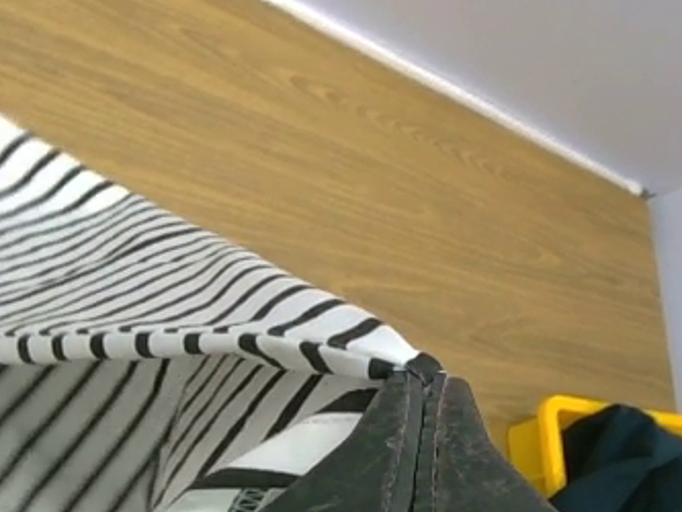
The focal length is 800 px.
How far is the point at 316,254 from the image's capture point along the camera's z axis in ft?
2.008

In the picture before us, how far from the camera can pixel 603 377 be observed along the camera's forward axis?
30.16 inches

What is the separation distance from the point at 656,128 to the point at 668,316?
216 mm

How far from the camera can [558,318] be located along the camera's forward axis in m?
0.759

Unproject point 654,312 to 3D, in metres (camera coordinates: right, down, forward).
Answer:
(0.353, 0.063, 0.865)

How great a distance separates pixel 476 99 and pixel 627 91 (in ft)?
0.509

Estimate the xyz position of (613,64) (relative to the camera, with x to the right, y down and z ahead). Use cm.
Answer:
(26.3, -18.6, 75.6)

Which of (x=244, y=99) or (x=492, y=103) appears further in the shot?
(x=492, y=103)

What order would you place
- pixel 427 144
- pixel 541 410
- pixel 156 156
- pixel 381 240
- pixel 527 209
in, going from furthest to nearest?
pixel 527 209 > pixel 427 144 > pixel 381 240 > pixel 541 410 > pixel 156 156

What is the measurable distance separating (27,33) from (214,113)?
0.127 meters

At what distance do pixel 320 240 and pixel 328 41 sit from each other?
0.190 m

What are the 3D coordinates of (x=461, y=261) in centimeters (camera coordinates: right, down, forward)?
(10.7, 0.5, 70.5)

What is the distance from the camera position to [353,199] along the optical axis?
0.655m

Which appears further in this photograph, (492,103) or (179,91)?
(492,103)

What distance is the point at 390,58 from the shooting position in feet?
2.444

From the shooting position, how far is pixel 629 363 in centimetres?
80.4

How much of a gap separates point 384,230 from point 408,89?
0.158m

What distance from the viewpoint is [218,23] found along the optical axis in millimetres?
640

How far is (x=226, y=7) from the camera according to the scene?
2.133 ft

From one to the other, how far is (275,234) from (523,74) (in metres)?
0.329

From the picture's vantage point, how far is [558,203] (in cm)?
82.7

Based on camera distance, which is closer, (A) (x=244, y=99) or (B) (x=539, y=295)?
(A) (x=244, y=99)

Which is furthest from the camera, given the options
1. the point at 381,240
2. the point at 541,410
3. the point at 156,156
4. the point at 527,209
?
the point at 527,209
